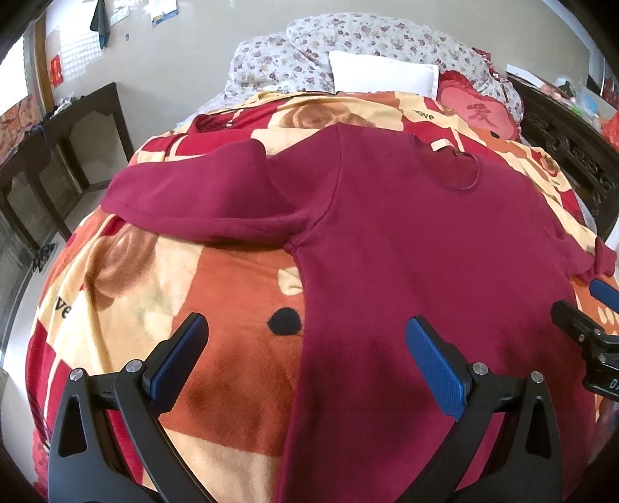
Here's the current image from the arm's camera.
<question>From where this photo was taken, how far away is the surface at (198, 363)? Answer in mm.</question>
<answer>155 mm</answer>
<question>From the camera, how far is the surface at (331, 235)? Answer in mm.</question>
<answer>217 mm</answer>
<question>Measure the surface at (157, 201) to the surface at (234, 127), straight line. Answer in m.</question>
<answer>0.233 m</answer>
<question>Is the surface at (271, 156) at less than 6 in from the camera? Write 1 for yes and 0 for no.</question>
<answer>0</answer>
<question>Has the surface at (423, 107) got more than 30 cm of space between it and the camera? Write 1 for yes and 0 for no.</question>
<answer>1</answer>
